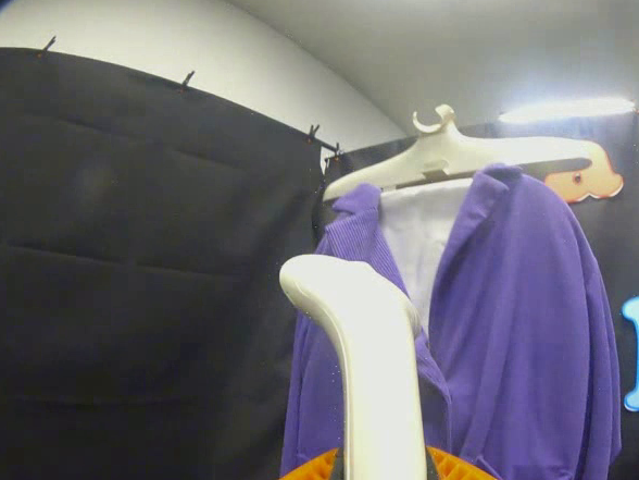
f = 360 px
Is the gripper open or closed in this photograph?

It cannot be determined clearly.

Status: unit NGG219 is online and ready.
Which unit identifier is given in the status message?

NGG219

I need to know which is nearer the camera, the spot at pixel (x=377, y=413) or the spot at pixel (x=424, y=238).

spot at pixel (x=377, y=413)

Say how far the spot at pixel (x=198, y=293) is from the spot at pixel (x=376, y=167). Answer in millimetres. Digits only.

618

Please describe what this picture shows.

A purple garment hangs from a pale hanger in front of dark curtains, with a smooth white curved object and orange parts in the foreground.

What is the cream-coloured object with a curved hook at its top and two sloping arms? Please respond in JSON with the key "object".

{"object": "clothes hanger"}

